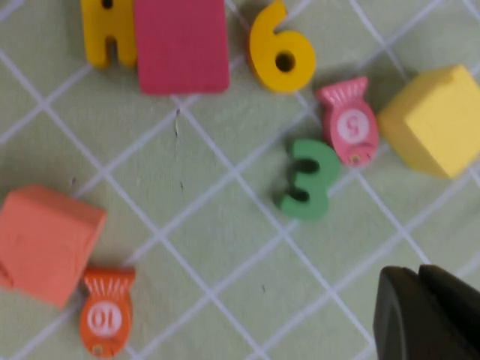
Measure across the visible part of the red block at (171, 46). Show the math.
Actual size: about 3.5 cm
Endpoints: (137, 48), (226, 44)
Size in the image = sqrt((226 - 137)^2 + (48 - 44)^2) = 89 px
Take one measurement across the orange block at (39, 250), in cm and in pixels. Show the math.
Actual size: about 4.4 cm
Endpoints: (24, 291), (61, 194)
Size in the image = sqrt((61 - 24)^2 + (291 - 194)^2) = 104 px
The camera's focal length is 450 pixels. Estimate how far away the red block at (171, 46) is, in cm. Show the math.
Distance from the camera = focal length * actual size / size in the image = 450 * 3.5 / 89 = 17.7 cm
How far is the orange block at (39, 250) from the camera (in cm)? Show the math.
Distance from the camera = focal length * actual size / size in the image = 450 * 4.4 / 104 = 19.0 cm
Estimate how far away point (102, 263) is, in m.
0.213
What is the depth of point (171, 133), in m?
0.212
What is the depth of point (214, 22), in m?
0.180
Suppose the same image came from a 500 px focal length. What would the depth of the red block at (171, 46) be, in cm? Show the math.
Distance from the camera = focal length * actual size / size in the image = 500 * 3.5 / 89 = 19.7 cm
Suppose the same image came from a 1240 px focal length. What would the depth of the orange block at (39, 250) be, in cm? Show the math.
Distance from the camera = focal length * actual size / size in the image = 1240 * 4.4 / 104 = 52.5 cm
